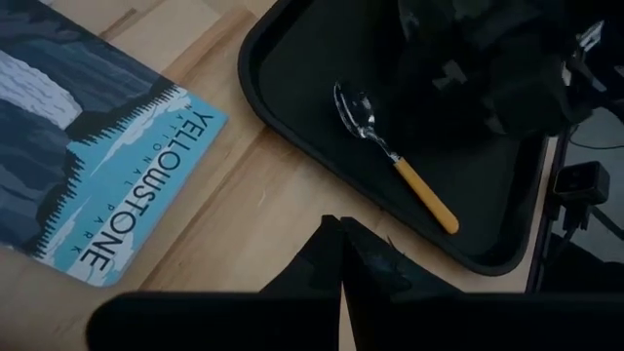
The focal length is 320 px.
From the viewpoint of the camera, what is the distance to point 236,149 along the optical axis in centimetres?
26.8

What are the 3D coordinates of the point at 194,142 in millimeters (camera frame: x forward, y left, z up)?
(248, 94, 28)

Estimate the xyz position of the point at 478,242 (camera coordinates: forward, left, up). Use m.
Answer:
(0.348, -0.182, -0.071)

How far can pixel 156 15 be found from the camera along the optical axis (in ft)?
0.887

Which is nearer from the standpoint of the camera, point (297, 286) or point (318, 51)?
point (297, 286)

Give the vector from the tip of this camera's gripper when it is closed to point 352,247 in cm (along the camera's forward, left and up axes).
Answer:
(-2.8, 0.0, 0.1)

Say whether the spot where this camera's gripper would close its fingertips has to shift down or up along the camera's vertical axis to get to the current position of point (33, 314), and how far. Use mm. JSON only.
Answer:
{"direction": "down", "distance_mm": 64}

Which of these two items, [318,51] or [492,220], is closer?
[318,51]

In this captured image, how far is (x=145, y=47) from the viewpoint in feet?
0.852

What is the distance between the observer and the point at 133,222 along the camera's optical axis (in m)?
0.214

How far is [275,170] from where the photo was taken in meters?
0.278

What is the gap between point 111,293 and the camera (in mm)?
210

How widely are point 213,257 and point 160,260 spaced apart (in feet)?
0.120

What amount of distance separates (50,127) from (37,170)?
0.101ft

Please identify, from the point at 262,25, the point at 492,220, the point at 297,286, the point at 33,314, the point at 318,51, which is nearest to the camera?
the point at 297,286

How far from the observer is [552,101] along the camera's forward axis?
0.642ft

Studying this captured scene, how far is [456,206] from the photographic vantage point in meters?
0.349

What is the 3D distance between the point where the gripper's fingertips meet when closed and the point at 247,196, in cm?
16.7

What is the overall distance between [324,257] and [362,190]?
0.216 m

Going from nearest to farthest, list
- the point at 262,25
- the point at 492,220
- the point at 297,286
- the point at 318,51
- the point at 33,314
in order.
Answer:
1. the point at 297,286
2. the point at 33,314
3. the point at 262,25
4. the point at 318,51
5. the point at 492,220

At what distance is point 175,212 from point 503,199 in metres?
0.362

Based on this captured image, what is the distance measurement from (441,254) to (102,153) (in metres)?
0.316

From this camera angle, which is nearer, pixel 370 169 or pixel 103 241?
pixel 103 241

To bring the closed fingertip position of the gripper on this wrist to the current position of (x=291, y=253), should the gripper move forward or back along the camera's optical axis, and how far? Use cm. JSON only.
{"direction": "forward", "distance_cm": 15.6}

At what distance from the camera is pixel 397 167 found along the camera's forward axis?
32.0 centimetres

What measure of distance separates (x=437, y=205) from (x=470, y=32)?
16.3 centimetres

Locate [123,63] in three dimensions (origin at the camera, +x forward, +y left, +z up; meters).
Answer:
(0.244, 0.149, 0.090)
